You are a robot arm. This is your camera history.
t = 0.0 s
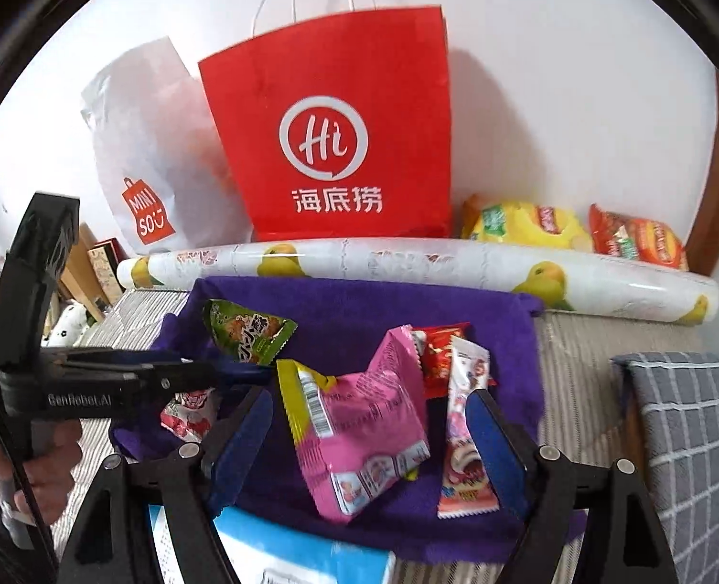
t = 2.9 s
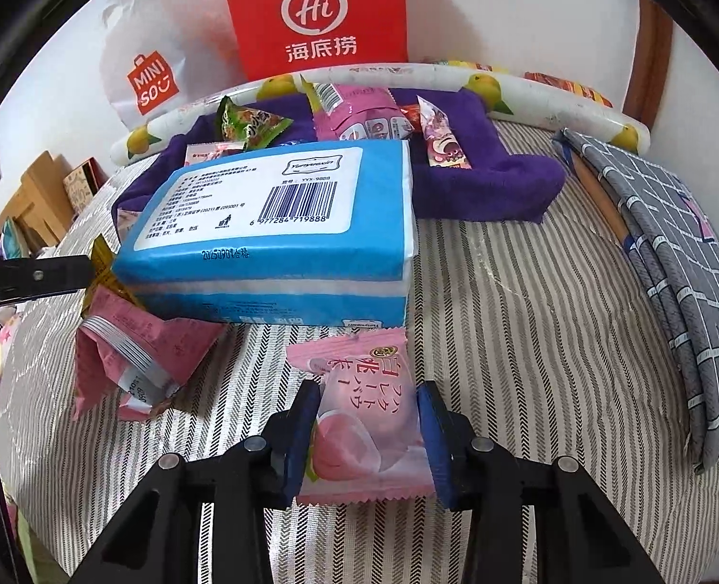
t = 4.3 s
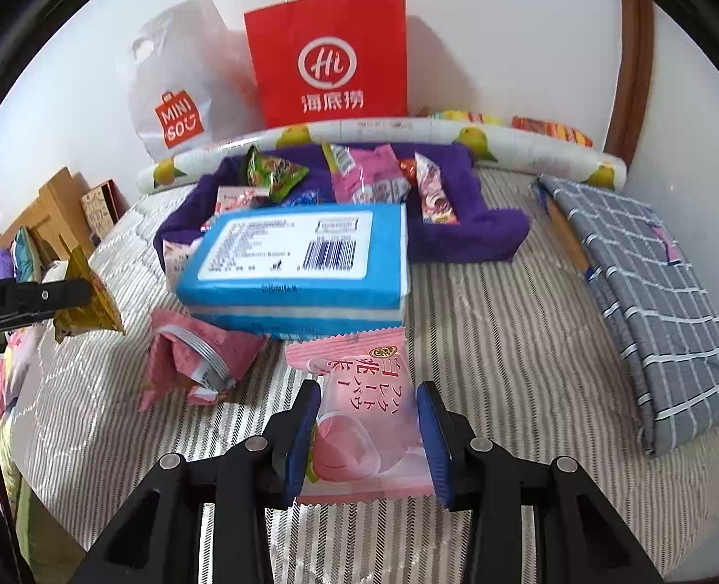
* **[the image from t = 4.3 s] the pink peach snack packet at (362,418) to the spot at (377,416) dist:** 5 mm.
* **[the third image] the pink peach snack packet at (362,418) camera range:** 97 mm.
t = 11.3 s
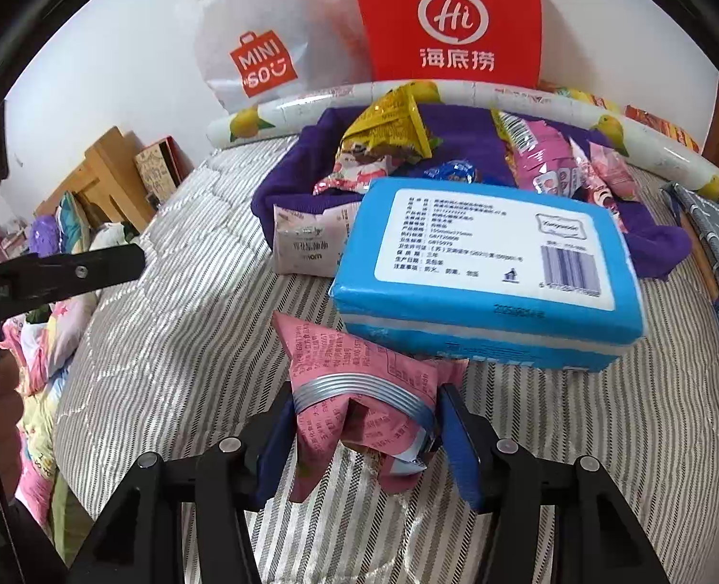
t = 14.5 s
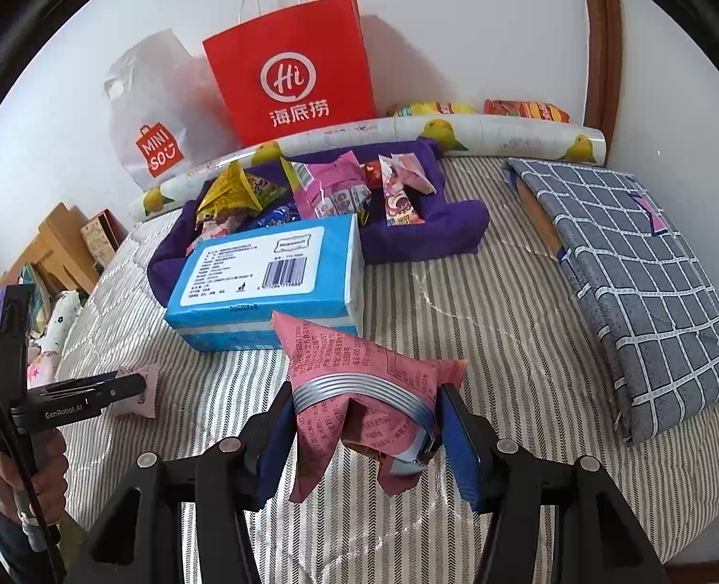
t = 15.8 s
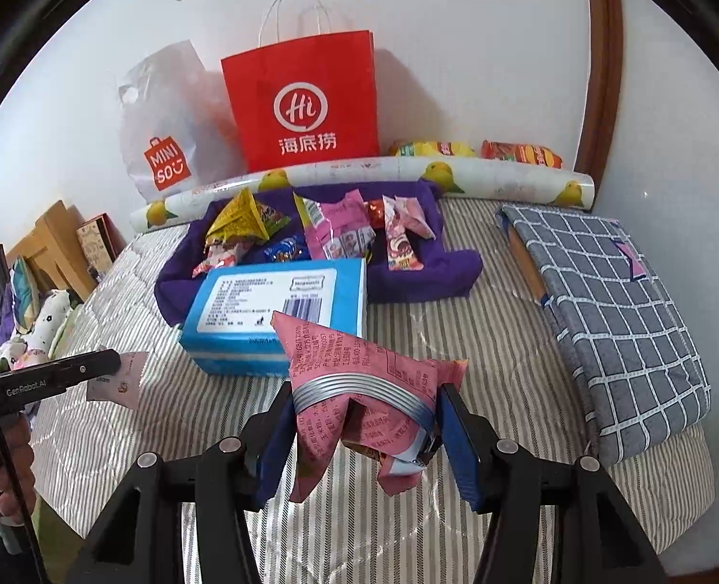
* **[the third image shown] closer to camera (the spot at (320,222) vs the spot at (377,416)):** The spot at (377,416).
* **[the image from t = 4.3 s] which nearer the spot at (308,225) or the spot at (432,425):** The spot at (432,425).
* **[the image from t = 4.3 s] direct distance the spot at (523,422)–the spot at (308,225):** 195 mm.
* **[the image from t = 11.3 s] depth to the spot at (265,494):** 62 mm.
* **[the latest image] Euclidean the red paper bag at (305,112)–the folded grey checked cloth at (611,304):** 483 mm.
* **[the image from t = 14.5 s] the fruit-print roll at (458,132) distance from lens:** 354 mm.
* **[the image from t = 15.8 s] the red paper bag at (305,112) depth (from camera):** 390 mm.
